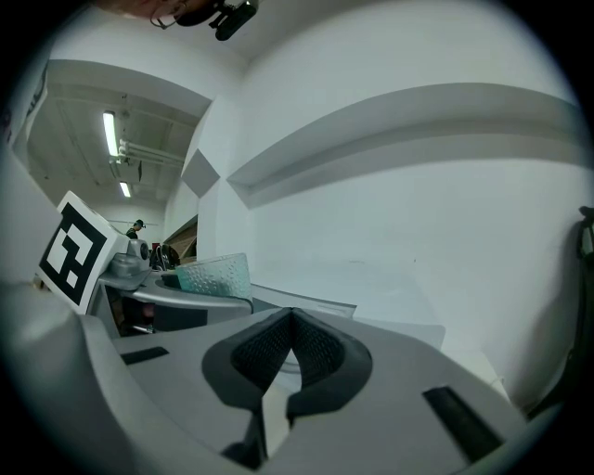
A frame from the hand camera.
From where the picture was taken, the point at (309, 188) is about 541 mm away.
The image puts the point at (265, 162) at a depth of 575 mm.
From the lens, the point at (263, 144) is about 496 mm away.
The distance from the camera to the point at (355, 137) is 416 mm.
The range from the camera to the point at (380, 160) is 376 mm.
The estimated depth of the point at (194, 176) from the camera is 731 mm.
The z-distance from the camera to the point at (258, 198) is 740 mm.
